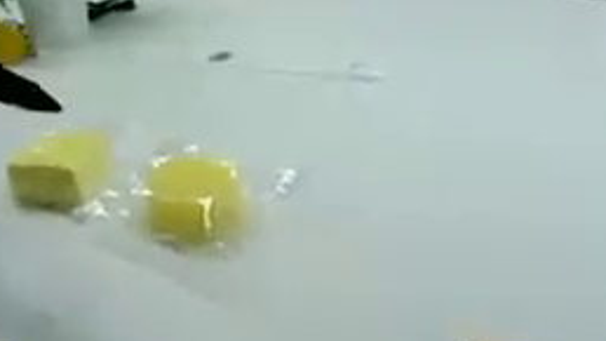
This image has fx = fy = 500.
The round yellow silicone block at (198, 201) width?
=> 7.6cm
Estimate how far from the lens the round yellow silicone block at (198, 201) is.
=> 36.1cm
